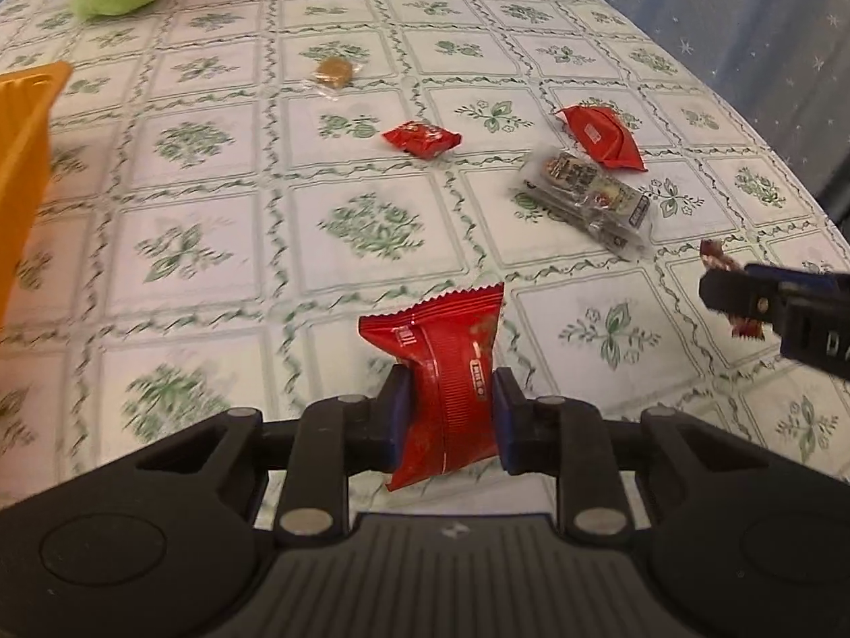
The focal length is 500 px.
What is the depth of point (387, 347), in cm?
15.4
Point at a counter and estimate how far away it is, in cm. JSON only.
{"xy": [211, 206], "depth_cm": 25.4}
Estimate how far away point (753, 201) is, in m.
0.34
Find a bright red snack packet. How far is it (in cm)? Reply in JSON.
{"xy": [447, 371], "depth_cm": 15.0}
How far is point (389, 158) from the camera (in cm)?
29.9
